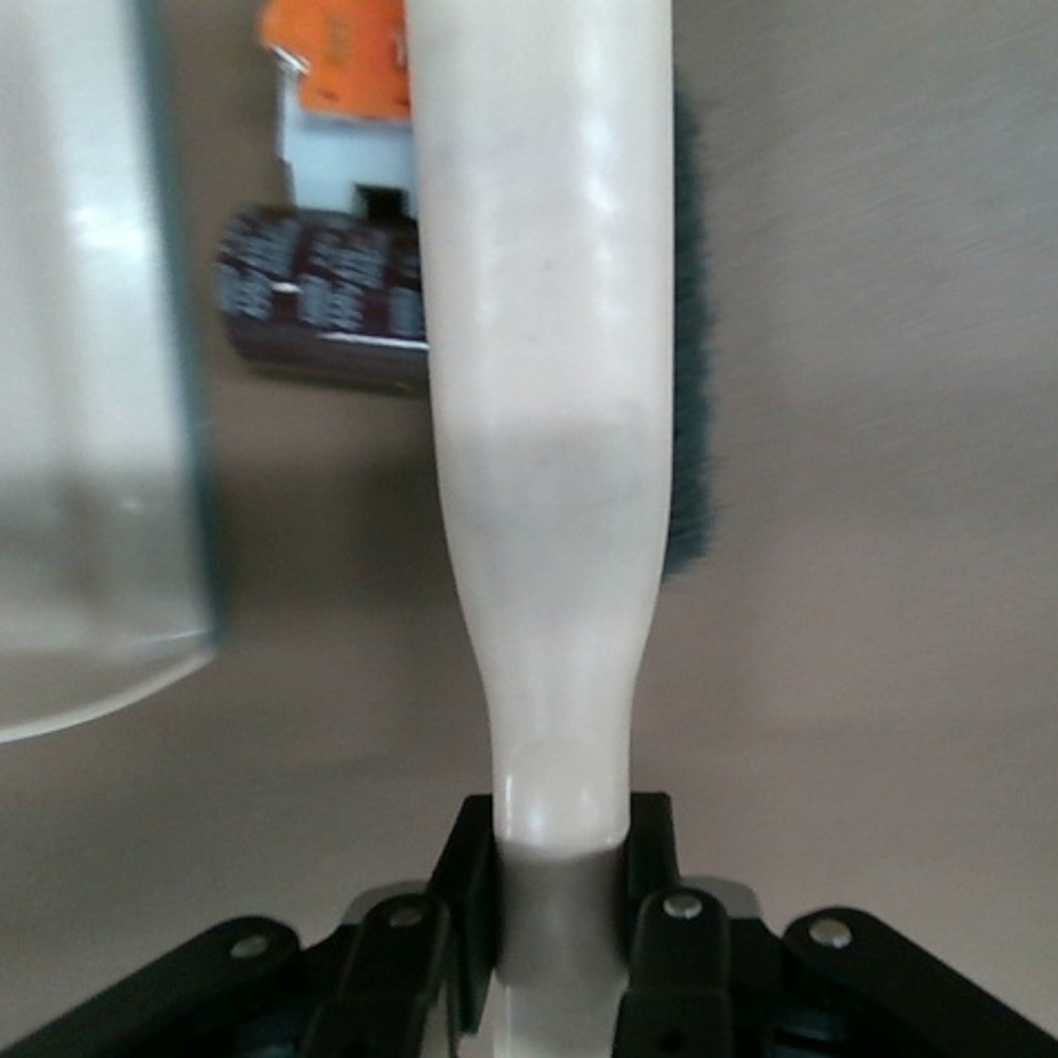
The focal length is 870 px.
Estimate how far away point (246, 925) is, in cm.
11.1
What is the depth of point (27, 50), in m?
0.17
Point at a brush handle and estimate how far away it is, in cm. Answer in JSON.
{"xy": [540, 83], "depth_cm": 11.6}
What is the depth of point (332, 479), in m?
0.19
